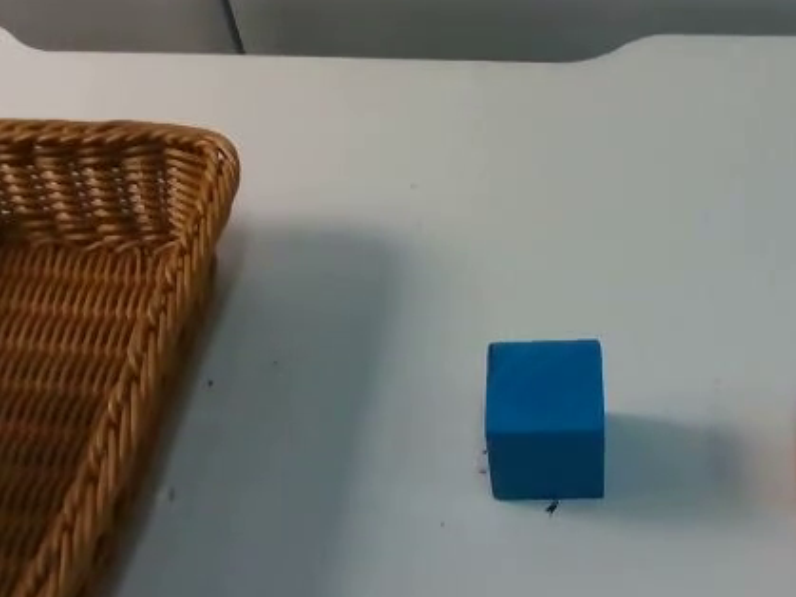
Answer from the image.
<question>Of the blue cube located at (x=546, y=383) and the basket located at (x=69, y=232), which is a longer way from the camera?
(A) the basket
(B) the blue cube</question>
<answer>A</answer>
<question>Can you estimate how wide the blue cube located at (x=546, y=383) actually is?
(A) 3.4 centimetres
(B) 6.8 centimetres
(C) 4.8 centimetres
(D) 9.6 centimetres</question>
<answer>C</answer>
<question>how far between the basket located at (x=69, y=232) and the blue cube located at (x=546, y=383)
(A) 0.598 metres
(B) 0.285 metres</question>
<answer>B</answer>
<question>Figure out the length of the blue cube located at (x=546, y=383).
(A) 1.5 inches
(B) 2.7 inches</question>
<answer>B</answer>
